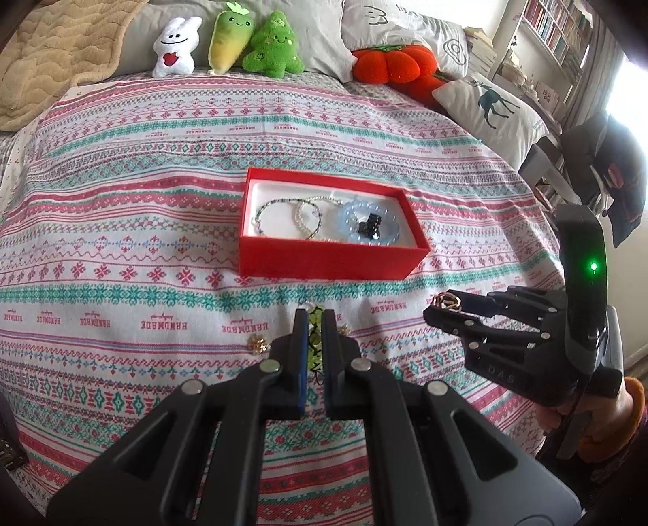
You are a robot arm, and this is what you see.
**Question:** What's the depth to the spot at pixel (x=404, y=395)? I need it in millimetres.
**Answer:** 63 millimetres

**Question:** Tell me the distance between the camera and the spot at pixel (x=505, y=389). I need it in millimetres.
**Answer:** 201 millimetres

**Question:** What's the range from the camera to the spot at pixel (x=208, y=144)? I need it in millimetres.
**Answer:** 296 millimetres

